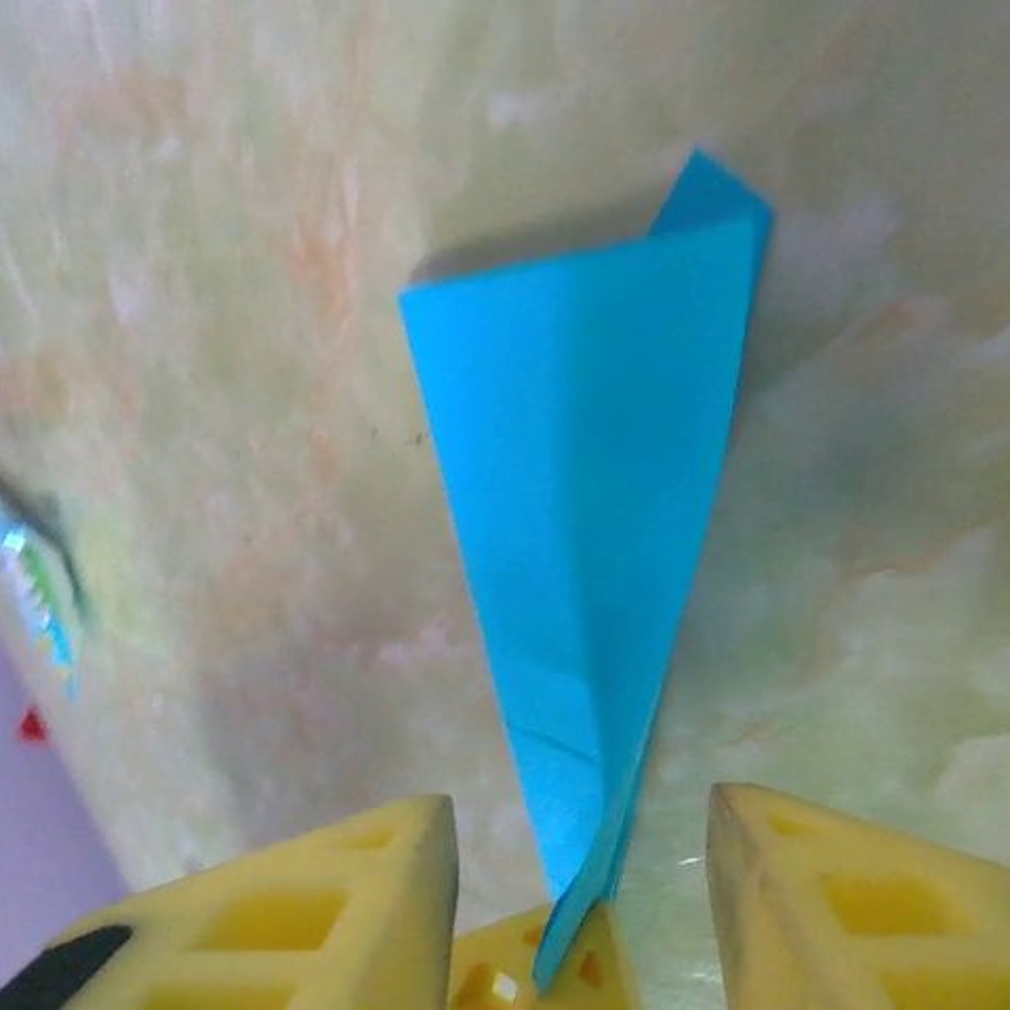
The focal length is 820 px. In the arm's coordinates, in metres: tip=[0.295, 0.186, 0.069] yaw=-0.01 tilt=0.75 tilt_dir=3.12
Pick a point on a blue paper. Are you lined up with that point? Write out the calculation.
Blue paper: pixel (575, 373)
Going straight down, the gripper lands at: (825, 618)
Error right in the picture ≈ -0.046 m
Error up in the picture ≈ 0.034 m
Picture right, in the arm's axes = (cos(yaw), sin(yaw)) = (cos(-0.01), sin(-0.01)) = (1.000, -0.010)
Picture up, in the arm's axes = (-sin(yaw), cos(yaw)) = (0.010, 1.000)
Move = error right × picture right + error up × picture up = -0.046 × (1.000, -0.010) + 0.034 × (0.010, 1.000) = (-0.046, 0.034) m
Goal = tip + move = (0.295, 0.186) + (-0.046, 0.034) = (0.249, 0.220) m
Length of the move = √((-0.046)² + 0.034²) = 0.057 m
Lined up (within 0.02 m)? 0.057 ≥ 0.02, so no
